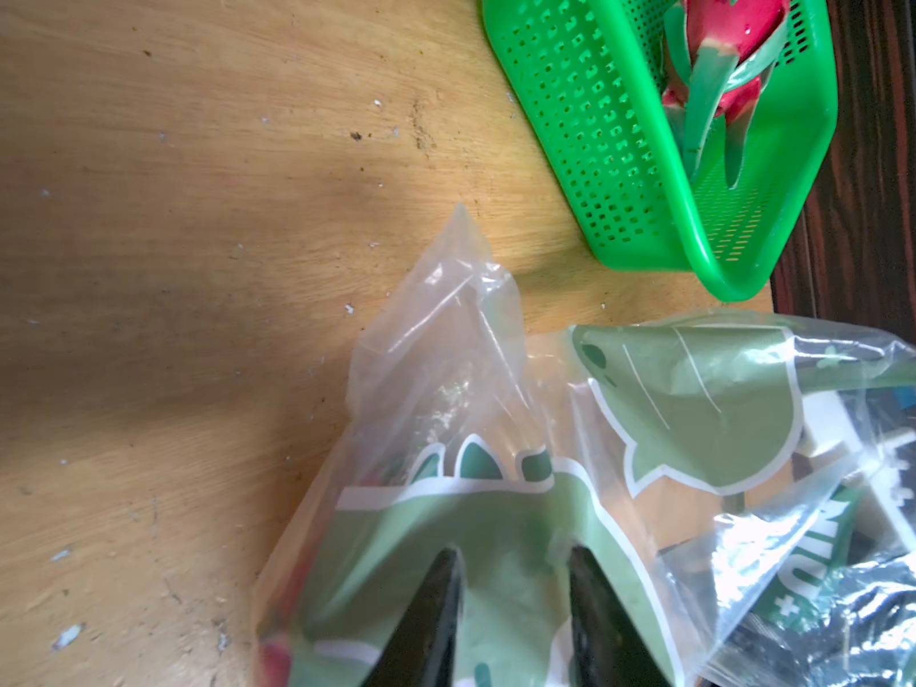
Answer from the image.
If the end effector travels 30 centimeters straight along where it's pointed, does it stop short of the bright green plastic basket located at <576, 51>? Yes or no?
no
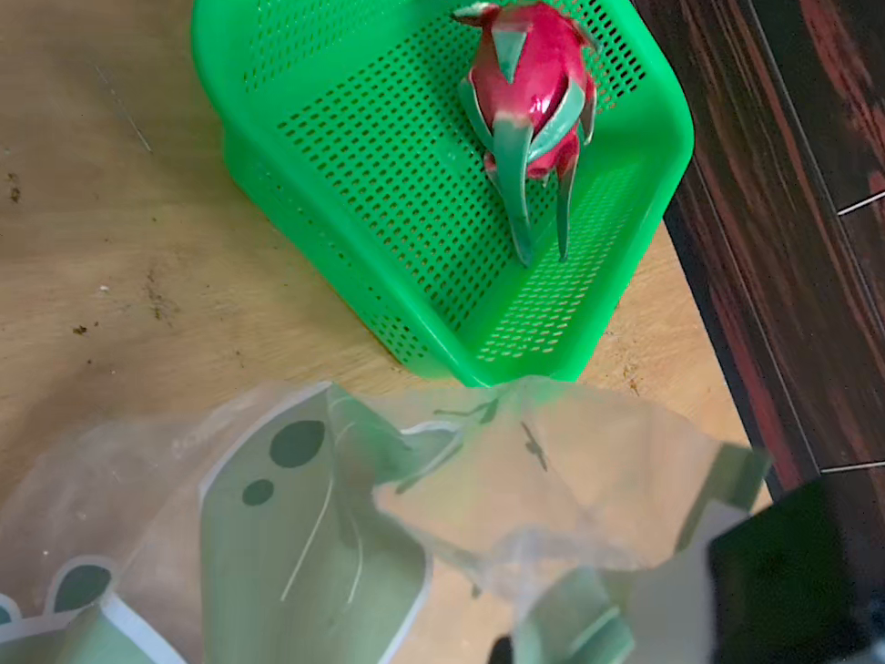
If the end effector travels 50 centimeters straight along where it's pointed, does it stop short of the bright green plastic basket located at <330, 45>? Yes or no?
no
